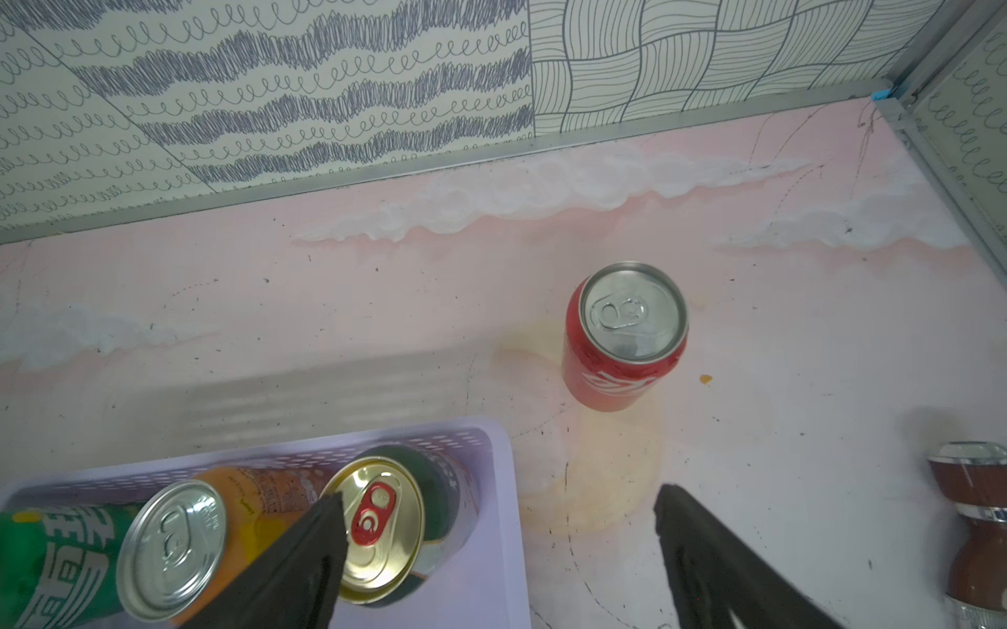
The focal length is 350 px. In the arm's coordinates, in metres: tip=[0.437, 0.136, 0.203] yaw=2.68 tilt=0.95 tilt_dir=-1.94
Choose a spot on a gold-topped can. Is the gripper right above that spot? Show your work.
Gold-topped can: pixel (410, 494)
Spot straight below the gripper: (533, 505)
Error right in the image ≈ -0.051 m
Error up in the image ≈ 0.005 m
Image right, in the arm's axes = (cos(yaw), sin(yaw)) = (cos(2.68), sin(2.68)) = (-0.895, 0.445)
Image up, in the arm's axes = (-sin(yaw), cos(yaw)) = (-0.445, -0.895)
Move = error right × image right + error up × image up = -0.051 × (-0.895, 0.445) + 0.005 × (-0.445, -0.895) = (0.043, -0.027) m
Goal = tip + move = (0.437, 0.136) + (0.043, -0.027) = (0.480, 0.109) m
Distance to move = √(0.043² + (-0.027)²) = 0.051 m
Lined up (within 0.02 m)? 0.051 ≥ 0.02, so no
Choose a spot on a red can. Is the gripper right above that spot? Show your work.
Red can: pixel (627, 315)
Spot straight below the gripper: (533, 505)
Error right in the image ≈ 0.057 m
Error up in the image ≈ 0.083 m
Image right, in the arm's axes = (cos(yaw), sin(yaw)) = (cos(2.68), sin(2.68)) = (-0.895, 0.445)
Image up, in the arm's axes = (-sin(yaw), cos(yaw)) = (-0.445, -0.895)
Move = error right × image right + error up × image up = 0.057 × (-0.895, 0.445) + 0.083 × (-0.445, -0.895) = (-0.088, -0.049) m
Goal = tip + move = (0.437, 0.136) + (-0.088, -0.049) = (0.349, 0.087) m
Distance to move = √((-0.088)² + (-0.049)²) = 0.101 m
Lined up (within 0.02 m)? 0.101 ≥ 0.02, so no
